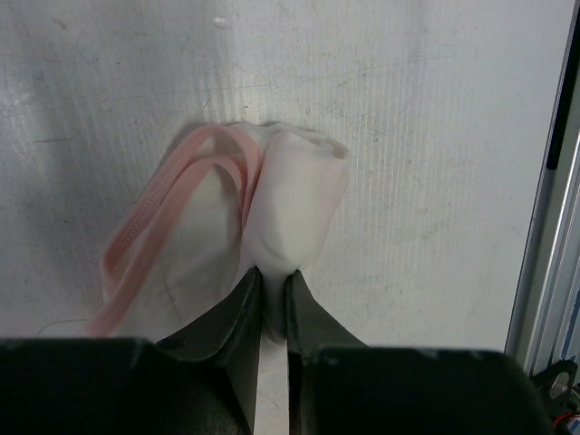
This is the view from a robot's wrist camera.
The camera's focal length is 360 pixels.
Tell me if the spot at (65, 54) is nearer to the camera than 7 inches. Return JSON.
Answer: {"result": true}
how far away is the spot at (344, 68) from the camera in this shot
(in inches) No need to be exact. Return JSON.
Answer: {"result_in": 6}
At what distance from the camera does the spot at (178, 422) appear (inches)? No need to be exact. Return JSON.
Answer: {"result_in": 2}
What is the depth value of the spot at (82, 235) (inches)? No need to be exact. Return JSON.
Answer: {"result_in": 5}
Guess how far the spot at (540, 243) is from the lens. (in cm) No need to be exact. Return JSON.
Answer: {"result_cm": 28}
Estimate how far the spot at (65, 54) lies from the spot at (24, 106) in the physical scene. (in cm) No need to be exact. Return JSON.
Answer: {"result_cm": 2}
